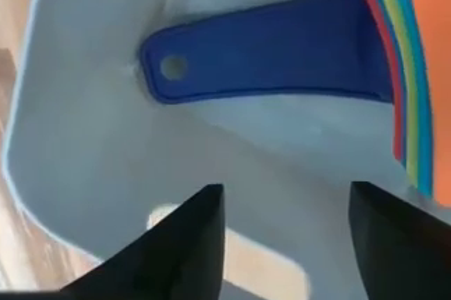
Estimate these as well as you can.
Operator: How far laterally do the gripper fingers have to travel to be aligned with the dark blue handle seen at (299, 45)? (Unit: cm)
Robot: right: 1.0 cm
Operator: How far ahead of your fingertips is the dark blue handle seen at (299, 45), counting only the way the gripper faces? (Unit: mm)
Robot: roughly 68 mm
